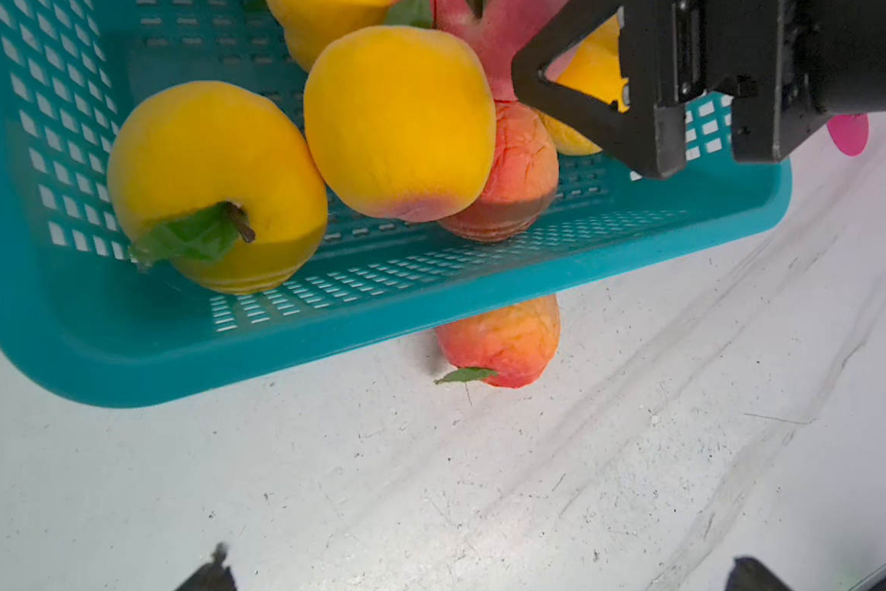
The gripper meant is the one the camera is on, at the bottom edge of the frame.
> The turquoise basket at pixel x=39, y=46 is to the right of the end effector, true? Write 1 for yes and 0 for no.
0
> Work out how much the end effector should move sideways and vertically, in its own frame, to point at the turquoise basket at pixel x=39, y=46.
left by 13.6 cm / up by 7.8 cm
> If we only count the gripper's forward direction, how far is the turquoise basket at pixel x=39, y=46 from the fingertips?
11.8 cm
